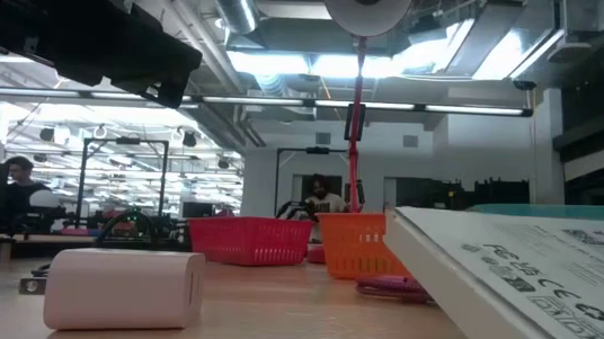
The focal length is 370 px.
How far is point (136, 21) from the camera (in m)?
0.230
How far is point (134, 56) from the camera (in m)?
0.231
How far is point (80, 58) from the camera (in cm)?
22.8
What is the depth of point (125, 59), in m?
0.231
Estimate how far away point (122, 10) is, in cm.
22.8
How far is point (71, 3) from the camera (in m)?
0.216
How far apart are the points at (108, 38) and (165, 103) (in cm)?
8.9
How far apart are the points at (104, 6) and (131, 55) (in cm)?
3.3
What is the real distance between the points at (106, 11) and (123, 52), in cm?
2.6
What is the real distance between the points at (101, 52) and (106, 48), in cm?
0.4
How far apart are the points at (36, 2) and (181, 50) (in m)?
0.080
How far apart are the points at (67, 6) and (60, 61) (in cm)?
3.2
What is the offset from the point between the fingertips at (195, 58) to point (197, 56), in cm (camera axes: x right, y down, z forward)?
0.2, -0.1, 0.0
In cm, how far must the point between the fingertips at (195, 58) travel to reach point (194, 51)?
0.5
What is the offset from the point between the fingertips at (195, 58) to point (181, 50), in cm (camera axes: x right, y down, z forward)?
-0.7, -0.3, -0.5
